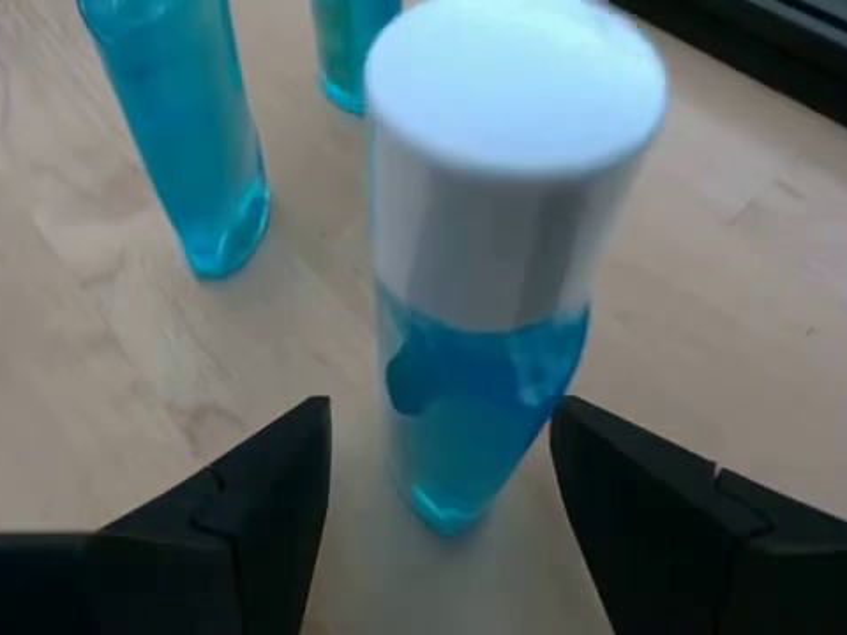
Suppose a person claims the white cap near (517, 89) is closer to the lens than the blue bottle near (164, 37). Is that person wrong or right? Right.
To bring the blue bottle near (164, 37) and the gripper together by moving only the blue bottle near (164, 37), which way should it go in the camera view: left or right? Right.
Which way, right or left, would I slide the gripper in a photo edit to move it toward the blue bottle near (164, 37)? Left.
